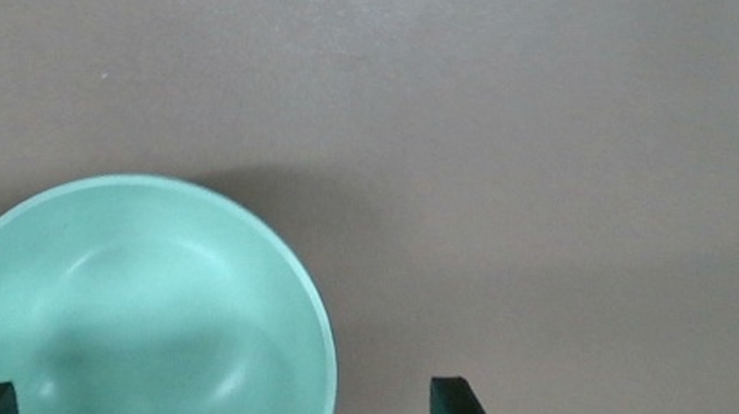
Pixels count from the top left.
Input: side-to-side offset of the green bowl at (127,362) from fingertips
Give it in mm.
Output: left: 44
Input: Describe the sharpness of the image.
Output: Slightly soft and grainy.
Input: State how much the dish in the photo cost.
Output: Can't tell from the photo.
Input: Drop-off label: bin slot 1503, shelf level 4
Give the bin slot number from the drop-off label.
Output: The bin slot number is 1503.
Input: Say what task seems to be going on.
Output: The gripper may be about to pick up the bowl or put something in it, but the exact task isn't clear.
